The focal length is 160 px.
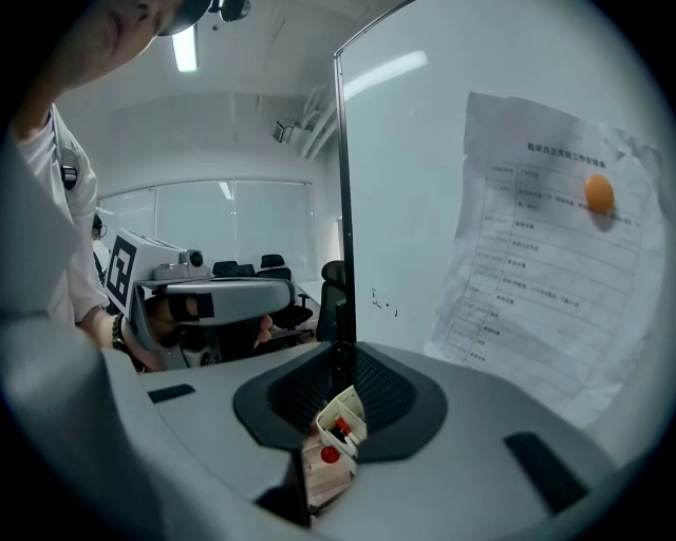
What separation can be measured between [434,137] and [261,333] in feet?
0.916

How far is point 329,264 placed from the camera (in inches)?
43.56

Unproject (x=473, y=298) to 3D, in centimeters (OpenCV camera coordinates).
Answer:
(12.3, 2.9, 12.3)

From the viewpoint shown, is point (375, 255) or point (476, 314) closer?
point (476, 314)

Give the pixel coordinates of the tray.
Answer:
[350, 407]

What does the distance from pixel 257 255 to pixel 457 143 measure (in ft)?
8.029

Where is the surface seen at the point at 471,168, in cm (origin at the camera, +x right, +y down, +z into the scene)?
(11.1, -8.5, 10.1)

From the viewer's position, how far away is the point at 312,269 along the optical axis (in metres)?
2.553

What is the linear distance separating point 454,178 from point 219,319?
0.782 ft

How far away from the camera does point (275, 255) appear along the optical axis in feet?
7.225

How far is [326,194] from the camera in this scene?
8.463 feet

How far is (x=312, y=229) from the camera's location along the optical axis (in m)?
2.509

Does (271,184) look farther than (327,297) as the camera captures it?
Yes

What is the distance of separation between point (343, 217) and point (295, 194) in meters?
2.473

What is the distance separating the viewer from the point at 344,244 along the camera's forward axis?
254 mm

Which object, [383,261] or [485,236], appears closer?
[485,236]

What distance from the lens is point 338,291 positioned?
1088 mm

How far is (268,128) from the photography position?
6.629ft
